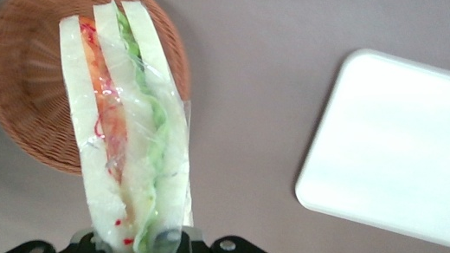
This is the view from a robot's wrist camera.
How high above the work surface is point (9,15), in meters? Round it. 0.05m
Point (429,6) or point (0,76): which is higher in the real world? point (0,76)
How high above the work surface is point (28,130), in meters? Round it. 0.04m
